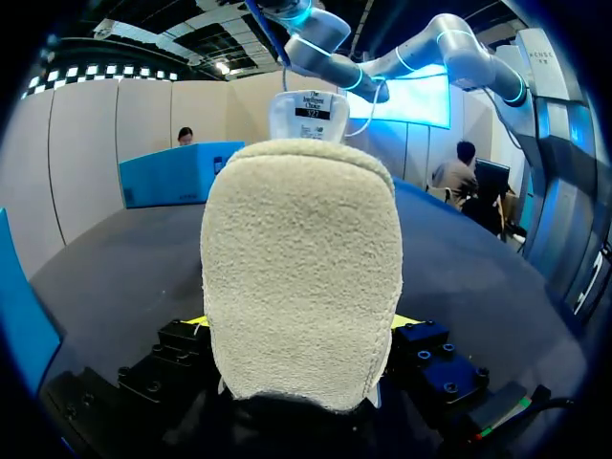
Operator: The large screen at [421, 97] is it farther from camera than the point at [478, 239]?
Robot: Yes
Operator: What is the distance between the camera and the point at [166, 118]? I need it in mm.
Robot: 1720 millimetres
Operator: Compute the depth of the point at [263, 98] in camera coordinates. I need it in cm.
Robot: 210.4 centimetres
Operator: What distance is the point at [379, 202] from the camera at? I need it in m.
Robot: 0.046 metres
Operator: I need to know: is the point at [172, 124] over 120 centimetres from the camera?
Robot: Yes
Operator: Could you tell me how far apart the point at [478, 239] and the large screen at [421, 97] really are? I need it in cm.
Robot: 175.2 centimetres
